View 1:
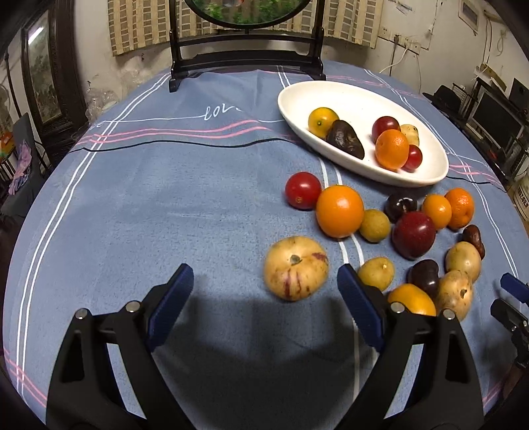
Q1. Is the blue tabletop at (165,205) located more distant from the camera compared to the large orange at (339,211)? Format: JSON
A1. {"result": true}

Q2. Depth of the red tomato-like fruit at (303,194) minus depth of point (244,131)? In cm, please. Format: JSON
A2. {"result_cm": -7.0}

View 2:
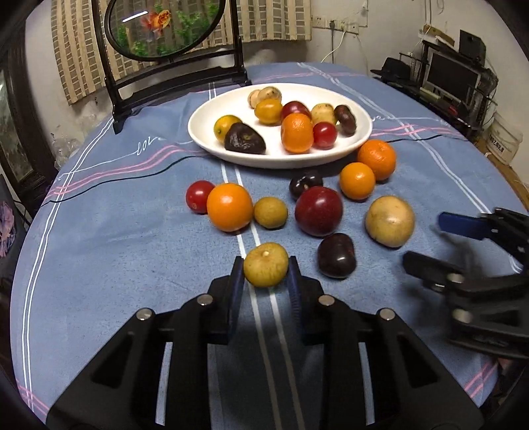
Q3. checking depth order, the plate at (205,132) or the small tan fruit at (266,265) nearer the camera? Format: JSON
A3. {"result": "small tan fruit"}

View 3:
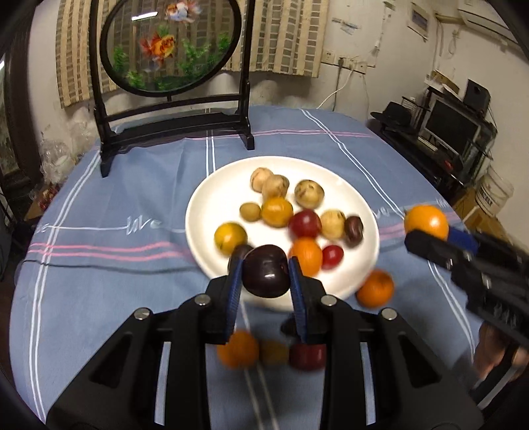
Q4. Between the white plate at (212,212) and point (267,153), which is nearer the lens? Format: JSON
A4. {"result": "white plate at (212,212)"}

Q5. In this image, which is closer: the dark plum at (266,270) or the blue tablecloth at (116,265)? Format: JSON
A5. {"result": "dark plum"}

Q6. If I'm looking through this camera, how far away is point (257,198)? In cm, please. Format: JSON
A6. {"result_cm": 30.8}

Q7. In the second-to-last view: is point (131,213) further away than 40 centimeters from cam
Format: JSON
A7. {"result": false}

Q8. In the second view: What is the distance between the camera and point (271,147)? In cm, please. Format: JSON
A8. {"result_cm": 23.8}

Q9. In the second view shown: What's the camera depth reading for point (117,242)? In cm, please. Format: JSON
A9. {"result_cm": 16.6}

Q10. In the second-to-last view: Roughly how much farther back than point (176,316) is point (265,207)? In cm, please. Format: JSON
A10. {"result_cm": 9.4}

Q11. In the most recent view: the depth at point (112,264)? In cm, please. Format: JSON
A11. {"result_cm": 20.3}

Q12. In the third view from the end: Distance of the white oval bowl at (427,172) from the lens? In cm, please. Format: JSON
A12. {"result_cm": 19.9}

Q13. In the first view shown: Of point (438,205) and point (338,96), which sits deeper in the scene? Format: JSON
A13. {"result": "point (338,96)"}

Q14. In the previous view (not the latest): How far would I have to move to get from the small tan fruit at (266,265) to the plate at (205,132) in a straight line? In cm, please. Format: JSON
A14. {"result_cm": 22.0}

